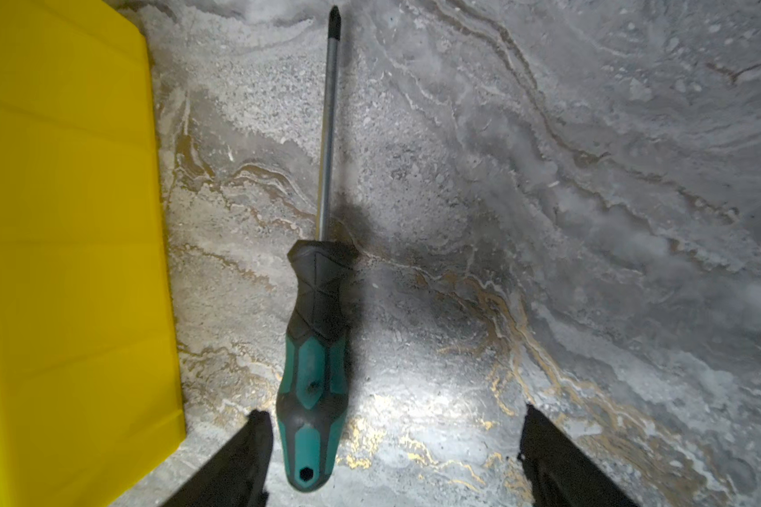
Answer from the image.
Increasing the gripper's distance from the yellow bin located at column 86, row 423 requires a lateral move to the right.
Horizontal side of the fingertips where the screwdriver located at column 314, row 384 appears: left
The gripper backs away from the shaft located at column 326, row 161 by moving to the right.
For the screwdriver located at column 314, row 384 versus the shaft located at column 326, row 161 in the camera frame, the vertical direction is down.
